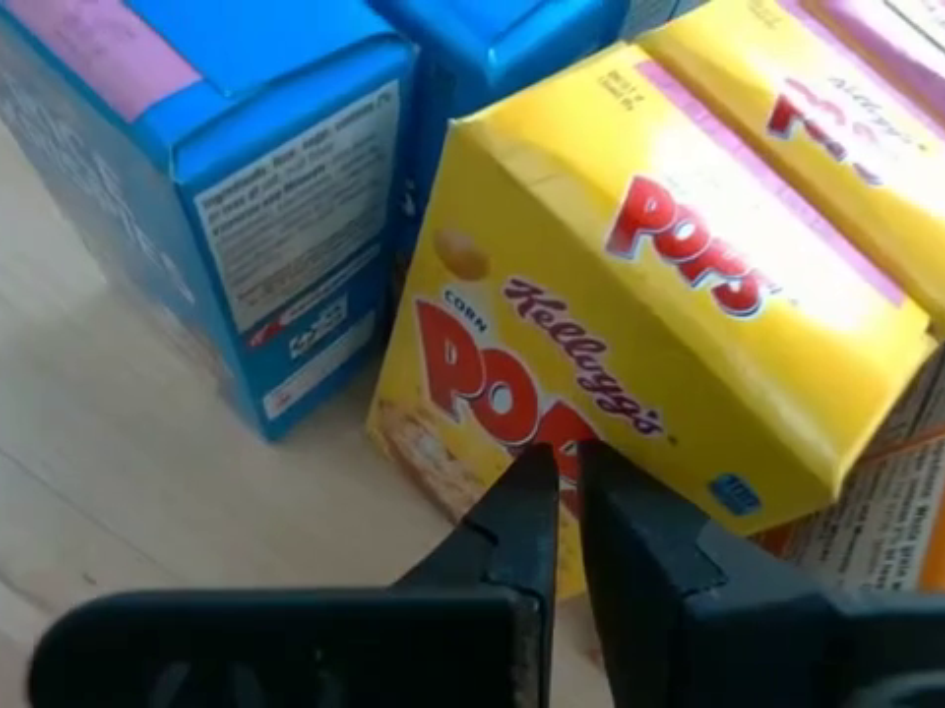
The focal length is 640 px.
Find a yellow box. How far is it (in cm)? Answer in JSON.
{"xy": [648, 311], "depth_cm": 8.3}
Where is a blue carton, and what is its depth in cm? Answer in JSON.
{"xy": [201, 115], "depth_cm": 8.1}
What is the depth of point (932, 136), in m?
0.111
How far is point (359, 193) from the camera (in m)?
0.115
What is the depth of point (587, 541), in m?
0.097
